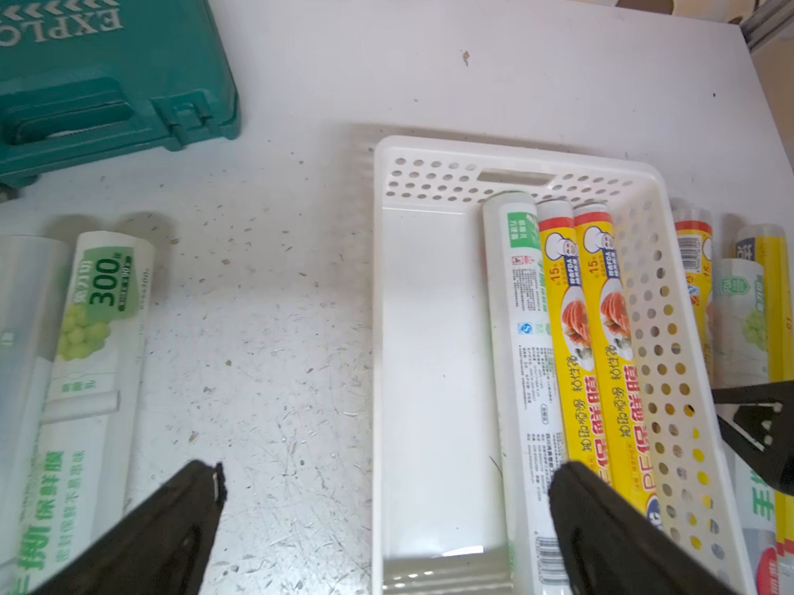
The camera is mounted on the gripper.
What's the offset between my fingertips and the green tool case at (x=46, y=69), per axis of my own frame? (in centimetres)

25.2 cm to the left, 10.1 cm up, 23.6 cm forward

